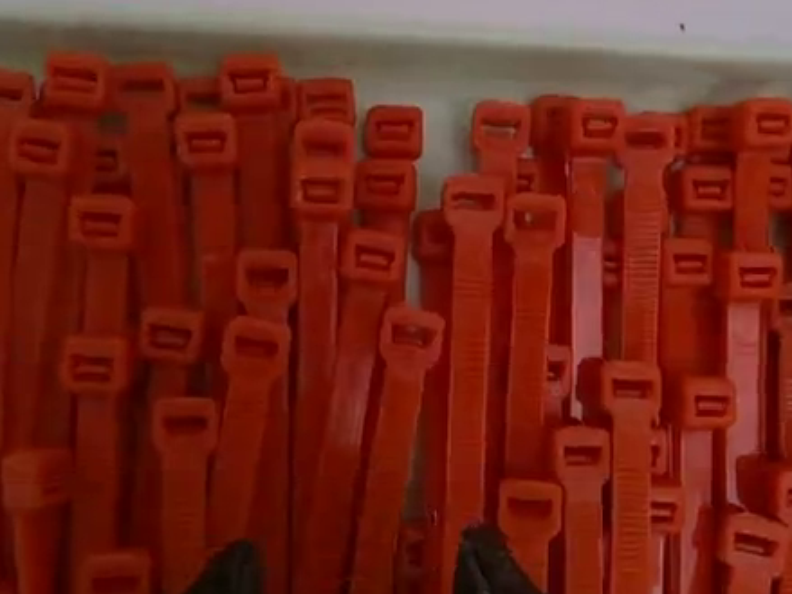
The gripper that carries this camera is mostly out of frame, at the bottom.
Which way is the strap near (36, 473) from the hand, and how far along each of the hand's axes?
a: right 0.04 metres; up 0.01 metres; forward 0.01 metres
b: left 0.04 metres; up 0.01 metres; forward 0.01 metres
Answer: b: left 0.04 metres; up 0.01 metres; forward 0.01 metres
